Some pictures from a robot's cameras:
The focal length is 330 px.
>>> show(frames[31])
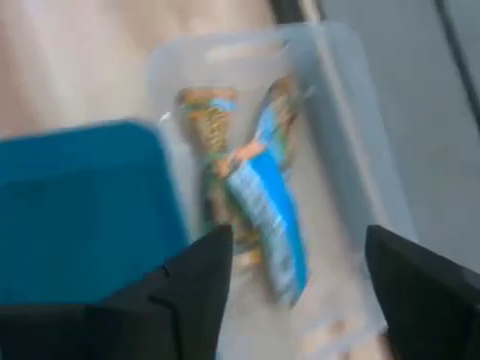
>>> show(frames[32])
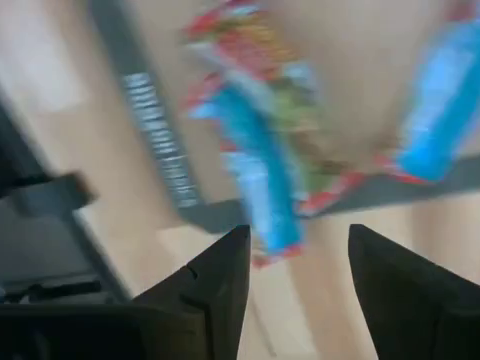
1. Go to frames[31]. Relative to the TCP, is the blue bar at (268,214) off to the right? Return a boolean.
False
